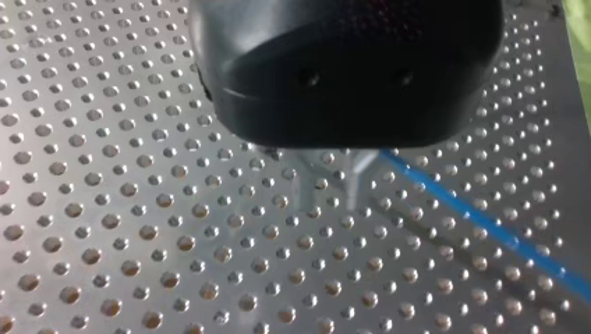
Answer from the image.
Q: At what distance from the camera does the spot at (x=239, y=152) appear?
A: 26 cm
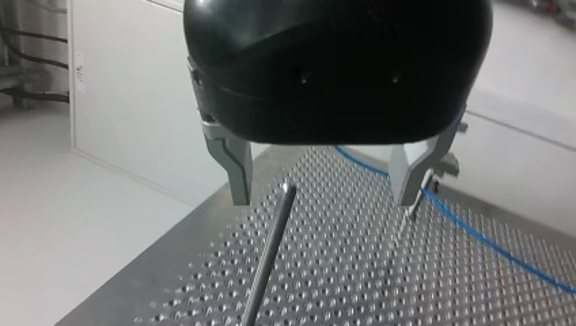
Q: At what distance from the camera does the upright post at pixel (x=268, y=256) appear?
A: 32 cm
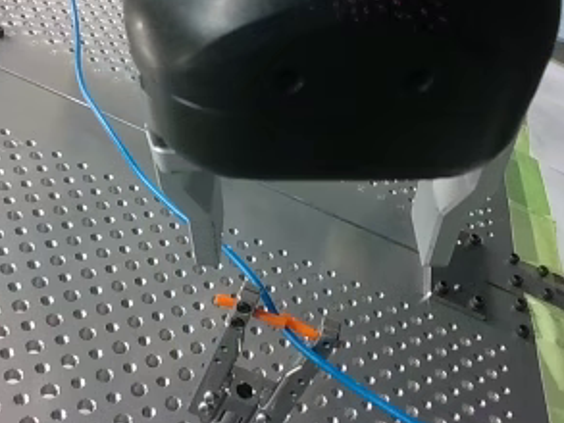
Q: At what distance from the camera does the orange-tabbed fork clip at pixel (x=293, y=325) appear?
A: 17 cm
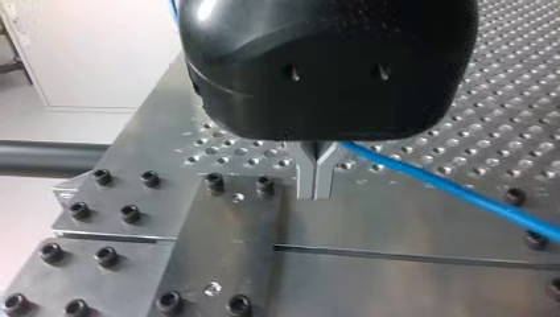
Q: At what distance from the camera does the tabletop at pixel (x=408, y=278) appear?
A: 19 cm
